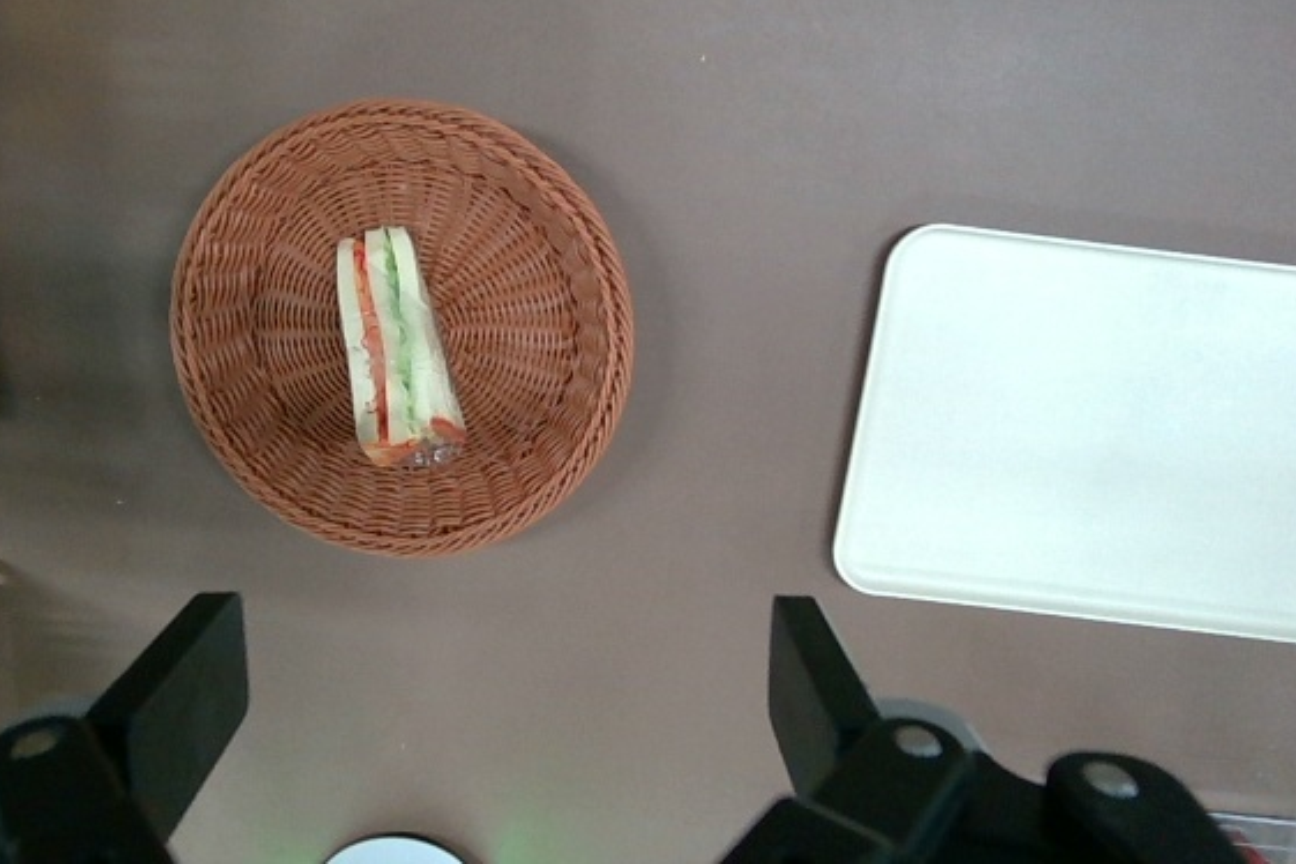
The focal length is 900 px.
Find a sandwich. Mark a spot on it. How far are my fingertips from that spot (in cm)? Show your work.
Where the fingertips would meet: at (514, 609), depth ≈ 16.3 cm
Sandwich: at (407, 414), depth ≈ 50.8 cm
Forward = object depth − fingertip depth = 50.8 − 16.3 = 34.5 cm
Right of the fingertips ≈ -8.6 cm
Down from the fingertips ≈ 0.0 cm
Total distance = √(forward² + right² + down²) = √(34.5² + (-8.6)² + 0.0²) = 35.6 cm
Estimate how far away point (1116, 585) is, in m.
0.636
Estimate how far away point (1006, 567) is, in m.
0.635
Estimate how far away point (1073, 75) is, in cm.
57.0
